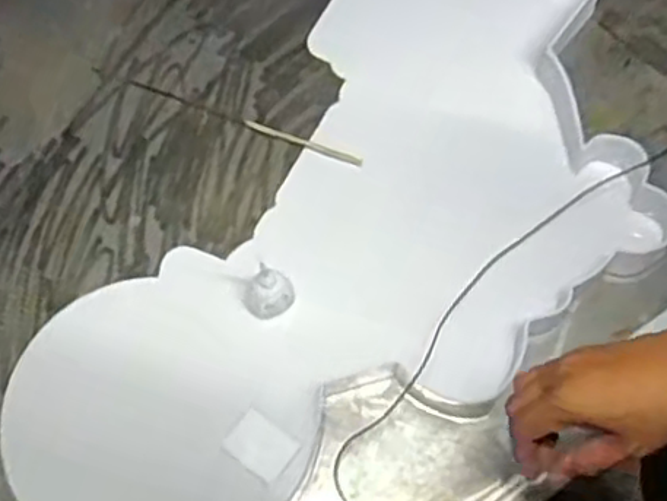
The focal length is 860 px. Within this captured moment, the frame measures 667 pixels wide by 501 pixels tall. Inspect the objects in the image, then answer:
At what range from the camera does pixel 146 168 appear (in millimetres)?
939

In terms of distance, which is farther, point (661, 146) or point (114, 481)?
point (661, 146)

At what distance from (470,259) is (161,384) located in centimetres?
33.7

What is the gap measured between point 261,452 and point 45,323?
9.92 inches

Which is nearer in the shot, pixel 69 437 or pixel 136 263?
pixel 69 437

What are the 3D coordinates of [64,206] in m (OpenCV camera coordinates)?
(-0.295, -0.048, 0.931)

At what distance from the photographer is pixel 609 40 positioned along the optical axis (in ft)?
3.298

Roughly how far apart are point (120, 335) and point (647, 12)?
69.7cm

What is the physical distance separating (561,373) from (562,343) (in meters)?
0.281

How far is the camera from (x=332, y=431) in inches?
32.22

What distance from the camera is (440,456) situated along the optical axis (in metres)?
0.813

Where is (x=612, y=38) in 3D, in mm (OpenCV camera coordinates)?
(316, -240, 1003)

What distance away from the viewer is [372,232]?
35.93 inches

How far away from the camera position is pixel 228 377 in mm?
828

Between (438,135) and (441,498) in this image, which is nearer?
(441,498)

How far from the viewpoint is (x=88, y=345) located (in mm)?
819

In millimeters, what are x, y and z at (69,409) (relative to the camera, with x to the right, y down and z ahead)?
(-251, 151, 800)

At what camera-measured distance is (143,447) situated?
798 mm

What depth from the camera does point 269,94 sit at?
976mm

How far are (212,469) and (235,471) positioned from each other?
0.022m

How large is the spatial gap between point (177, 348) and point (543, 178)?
16.50 inches
